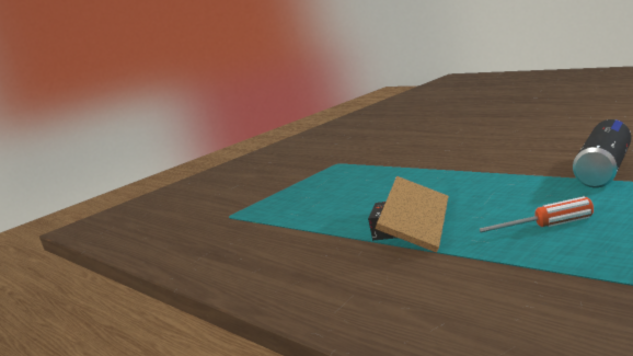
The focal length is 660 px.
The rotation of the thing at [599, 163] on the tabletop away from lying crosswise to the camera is 58°.
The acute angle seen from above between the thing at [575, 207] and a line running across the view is 2°.
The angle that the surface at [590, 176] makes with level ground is 90°.
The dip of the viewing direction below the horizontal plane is 16°.
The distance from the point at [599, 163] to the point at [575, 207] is 10.6 centimeters.
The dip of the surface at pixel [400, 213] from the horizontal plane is 30°.
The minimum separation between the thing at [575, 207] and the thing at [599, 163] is 7.8 centimeters.
